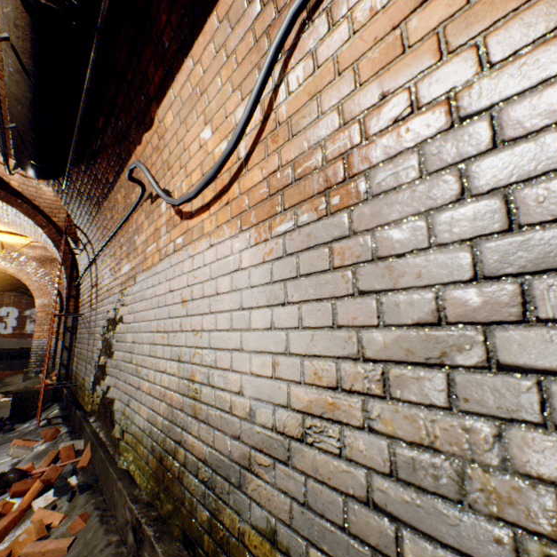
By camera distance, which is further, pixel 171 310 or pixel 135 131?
pixel 135 131

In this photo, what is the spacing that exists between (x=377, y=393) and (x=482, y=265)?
16.0 inches

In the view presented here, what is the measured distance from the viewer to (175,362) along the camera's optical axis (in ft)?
6.04

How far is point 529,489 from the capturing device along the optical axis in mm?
518

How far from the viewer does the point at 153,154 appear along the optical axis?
2.37 meters

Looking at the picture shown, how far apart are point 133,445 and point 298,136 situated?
8.51ft

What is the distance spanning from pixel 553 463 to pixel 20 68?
320 centimetres

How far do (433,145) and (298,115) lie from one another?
0.59 metres

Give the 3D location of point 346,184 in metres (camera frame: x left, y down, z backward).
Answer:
(-0.22, -0.30, -0.91)

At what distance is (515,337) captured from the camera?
21.8 inches

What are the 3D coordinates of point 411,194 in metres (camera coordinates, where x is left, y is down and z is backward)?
(-0.35, -0.22, -0.74)

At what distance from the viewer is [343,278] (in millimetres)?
882

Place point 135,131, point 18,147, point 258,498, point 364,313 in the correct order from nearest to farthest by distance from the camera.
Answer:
point 364,313, point 258,498, point 135,131, point 18,147

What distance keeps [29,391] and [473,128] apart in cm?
790

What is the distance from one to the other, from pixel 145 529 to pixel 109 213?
337cm

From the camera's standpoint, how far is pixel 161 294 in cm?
218

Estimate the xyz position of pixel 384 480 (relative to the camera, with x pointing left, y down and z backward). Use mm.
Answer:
(-268, 512, -724)

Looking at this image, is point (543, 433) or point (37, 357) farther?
point (37, 357)

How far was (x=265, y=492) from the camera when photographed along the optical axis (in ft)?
3.48

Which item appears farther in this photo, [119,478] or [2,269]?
[2,269]

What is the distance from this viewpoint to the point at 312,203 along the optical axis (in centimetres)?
101

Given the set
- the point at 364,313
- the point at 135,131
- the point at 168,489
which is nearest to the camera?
the point at 364,313

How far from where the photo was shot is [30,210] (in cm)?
620
